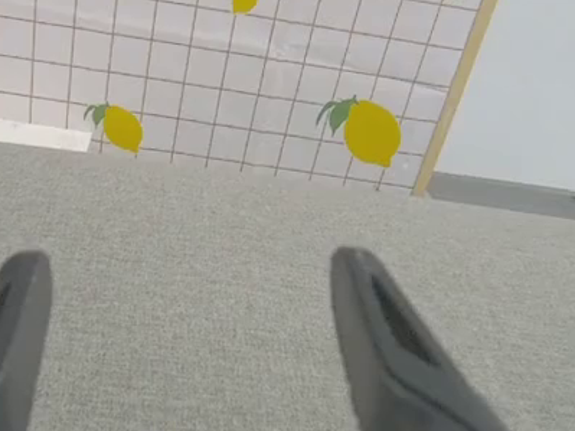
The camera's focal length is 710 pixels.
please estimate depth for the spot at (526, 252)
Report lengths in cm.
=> 44.2
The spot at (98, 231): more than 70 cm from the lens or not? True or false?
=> False
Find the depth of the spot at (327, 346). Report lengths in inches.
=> 12.4
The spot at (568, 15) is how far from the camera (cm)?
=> 114.5
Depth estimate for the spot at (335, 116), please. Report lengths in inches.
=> 38.7
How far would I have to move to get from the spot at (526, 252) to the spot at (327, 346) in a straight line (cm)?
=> 17.7
